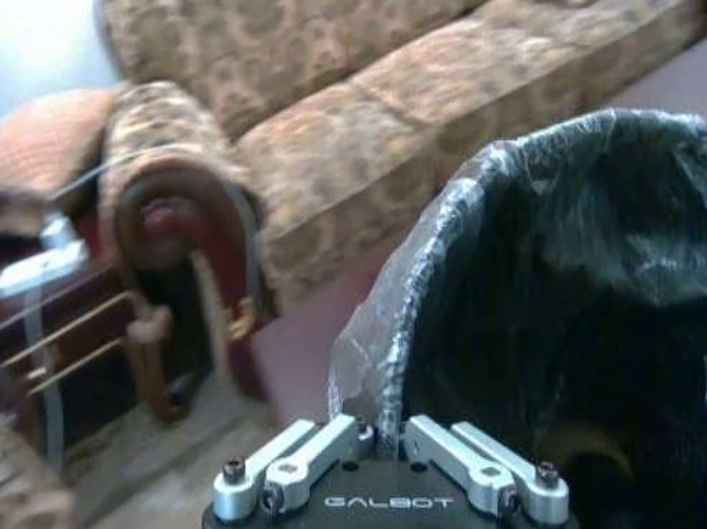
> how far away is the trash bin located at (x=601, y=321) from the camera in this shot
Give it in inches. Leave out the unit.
12.0
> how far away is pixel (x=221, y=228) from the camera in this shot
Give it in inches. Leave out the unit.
48.4
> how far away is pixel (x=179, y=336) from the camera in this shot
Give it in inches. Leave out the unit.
53.2
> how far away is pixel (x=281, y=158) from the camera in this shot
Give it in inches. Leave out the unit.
57.5
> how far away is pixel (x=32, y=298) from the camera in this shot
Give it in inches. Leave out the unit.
47.6
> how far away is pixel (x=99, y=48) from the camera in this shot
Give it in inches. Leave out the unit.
68.7
